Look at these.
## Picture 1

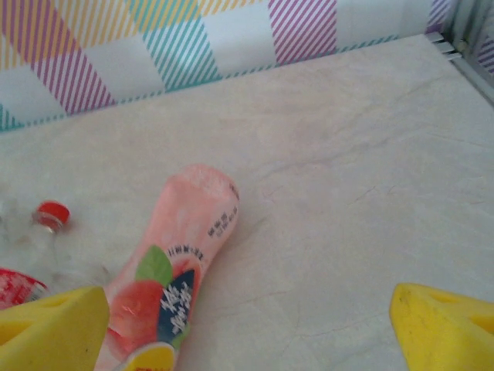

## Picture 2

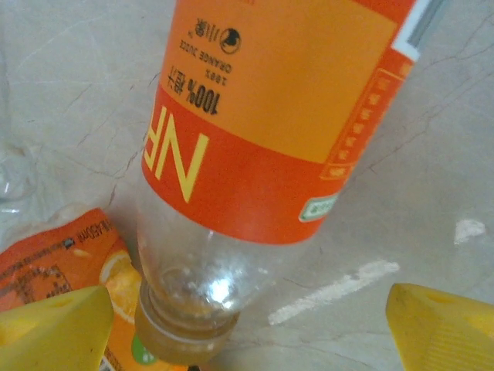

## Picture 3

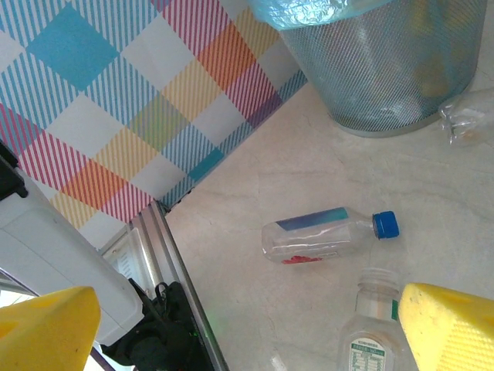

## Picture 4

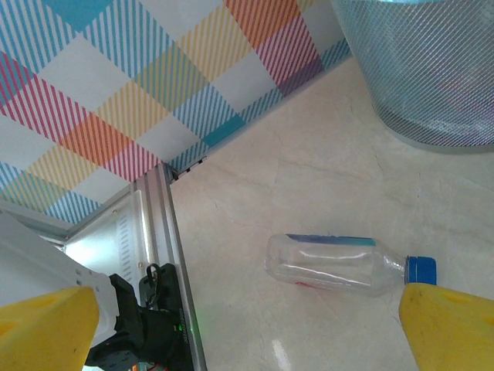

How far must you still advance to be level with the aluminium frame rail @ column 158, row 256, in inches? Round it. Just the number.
13
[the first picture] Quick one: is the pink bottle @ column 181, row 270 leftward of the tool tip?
Yes.
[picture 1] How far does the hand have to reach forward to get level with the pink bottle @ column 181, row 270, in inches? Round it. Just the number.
4
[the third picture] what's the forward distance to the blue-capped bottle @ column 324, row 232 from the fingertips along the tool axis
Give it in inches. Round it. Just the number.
9
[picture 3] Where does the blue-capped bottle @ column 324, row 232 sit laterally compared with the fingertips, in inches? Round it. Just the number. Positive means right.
+4
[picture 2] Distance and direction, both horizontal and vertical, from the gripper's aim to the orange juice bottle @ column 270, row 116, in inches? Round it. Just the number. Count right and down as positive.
(+0, -2)
